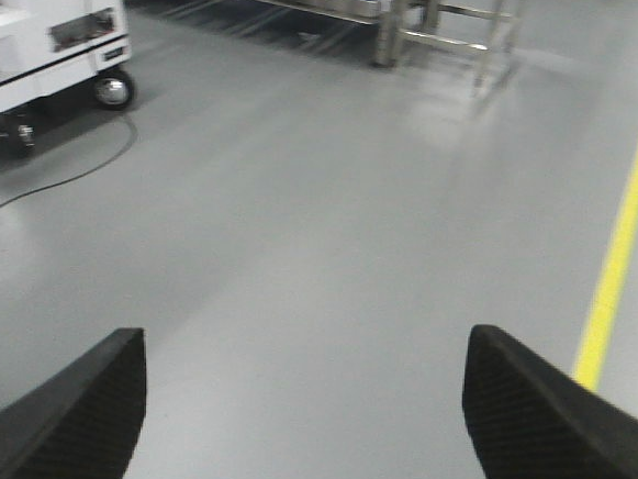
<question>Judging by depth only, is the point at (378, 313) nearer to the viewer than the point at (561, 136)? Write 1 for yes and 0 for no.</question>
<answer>1</answer>
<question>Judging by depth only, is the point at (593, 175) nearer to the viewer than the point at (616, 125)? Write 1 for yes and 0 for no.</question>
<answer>1</answer>
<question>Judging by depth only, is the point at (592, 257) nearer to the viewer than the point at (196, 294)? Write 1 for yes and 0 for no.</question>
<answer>0</answer>
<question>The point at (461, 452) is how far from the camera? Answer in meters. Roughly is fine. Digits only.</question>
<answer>1.3</answer>
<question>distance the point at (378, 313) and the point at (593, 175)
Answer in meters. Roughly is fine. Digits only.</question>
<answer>1.4</answer>
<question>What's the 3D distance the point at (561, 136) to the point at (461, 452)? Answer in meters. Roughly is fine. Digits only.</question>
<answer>1.7</answer>
